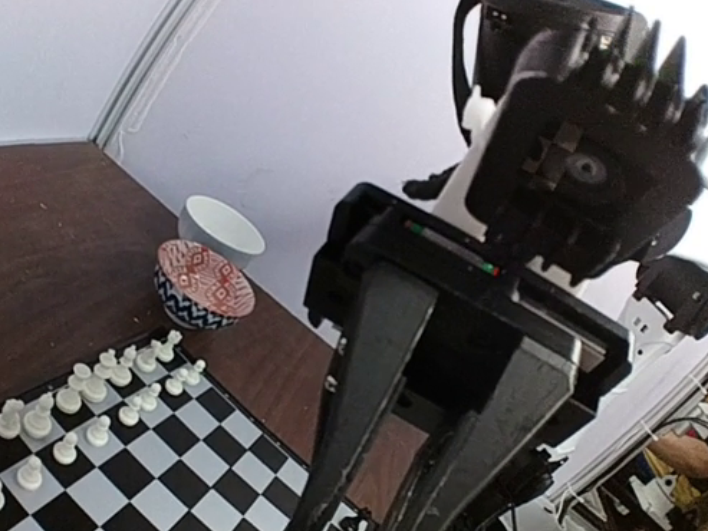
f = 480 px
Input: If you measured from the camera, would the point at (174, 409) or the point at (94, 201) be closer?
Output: point at (174, 409)
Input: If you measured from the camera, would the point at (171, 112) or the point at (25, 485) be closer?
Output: point at (25, 485)
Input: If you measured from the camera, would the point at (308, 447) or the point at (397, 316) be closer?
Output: point at (397, 316)
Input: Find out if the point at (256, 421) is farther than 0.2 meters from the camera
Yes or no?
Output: yes
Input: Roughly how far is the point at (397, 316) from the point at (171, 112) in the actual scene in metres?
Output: 0.740
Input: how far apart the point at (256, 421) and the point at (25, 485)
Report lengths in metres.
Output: 0.231
